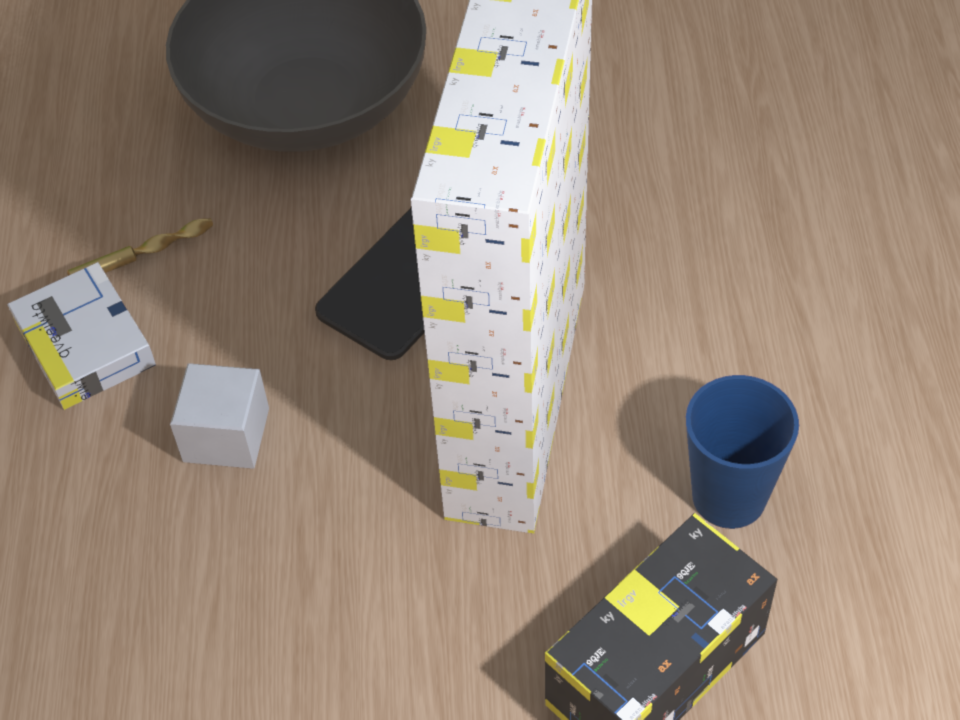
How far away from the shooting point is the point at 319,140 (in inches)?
46.98

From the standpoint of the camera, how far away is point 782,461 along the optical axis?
97.9cm

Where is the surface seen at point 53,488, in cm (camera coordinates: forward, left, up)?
(108.2, 28.4, -8.6)

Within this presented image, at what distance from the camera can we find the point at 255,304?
3.830 feet

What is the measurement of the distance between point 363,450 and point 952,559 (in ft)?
1.274

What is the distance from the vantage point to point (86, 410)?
3.669ft

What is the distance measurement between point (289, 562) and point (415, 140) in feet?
1.233

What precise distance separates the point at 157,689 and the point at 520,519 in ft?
0.815

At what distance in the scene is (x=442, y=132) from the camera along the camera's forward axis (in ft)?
2.714

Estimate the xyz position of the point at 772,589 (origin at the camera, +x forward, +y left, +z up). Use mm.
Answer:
(948, -171, -134)

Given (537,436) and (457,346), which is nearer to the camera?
(457,346)

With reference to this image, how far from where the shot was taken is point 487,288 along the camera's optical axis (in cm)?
84.9

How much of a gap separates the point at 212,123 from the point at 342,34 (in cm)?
16.6

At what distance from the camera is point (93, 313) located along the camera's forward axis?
3.726 feet

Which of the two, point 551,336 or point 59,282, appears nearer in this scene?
point 551,336

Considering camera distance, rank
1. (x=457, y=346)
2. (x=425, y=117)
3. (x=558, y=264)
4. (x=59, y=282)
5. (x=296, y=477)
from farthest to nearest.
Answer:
(x=425, y=117) → (x=59, y=282) → (x=296, y=477) → (x=558, y=264) → (x=457, y=346)

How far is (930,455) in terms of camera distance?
3.520ft

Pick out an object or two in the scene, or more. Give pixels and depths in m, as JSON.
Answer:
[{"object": "cup", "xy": [738, 436], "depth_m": 1.045}]
